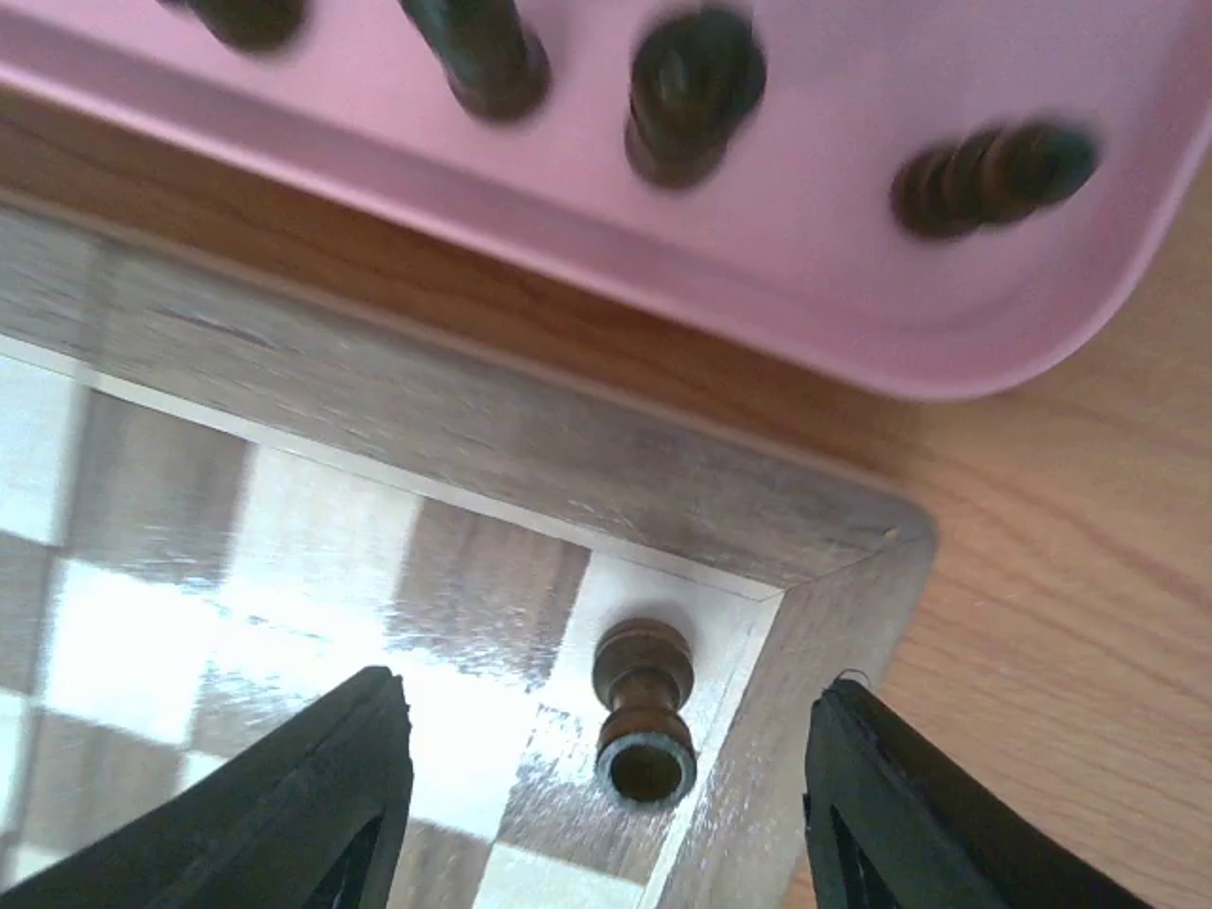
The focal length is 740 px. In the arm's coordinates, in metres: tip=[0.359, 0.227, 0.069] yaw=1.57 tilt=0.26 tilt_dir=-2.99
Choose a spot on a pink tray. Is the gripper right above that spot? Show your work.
Pink tray: at (784, 256)
Spot straight below the gripper: (617, 694)
Gap right in the picture ≈ 0.029 m
Gap up in the picture ≈ 0.061 m
Picture right, in the arm's axes = (cos(yaw), sin(yaw)) = (cos(1.57), sin(1.57)) = (0.001, 1.000)
Picture up, in the arm's axes = (-sin(yaw), cos(yaw)) = (-1.000, 0.001)
Move = gap right * picture right + gap up * picture up = 0.029 * (0.001, 1.000) + 0.061 * (-1.000, 0.001) = (-0.061, 0.029) m
Target = tip + move = (0.359, 0.227) + (-0.061, 0.029) = (0.298, 0.256) m
Length of the move = sqrt((-0.061)^2 + 0.029^2) = 0.068 m
Lined up (within 0.02 m)? 0.068 >= 0.02, so no
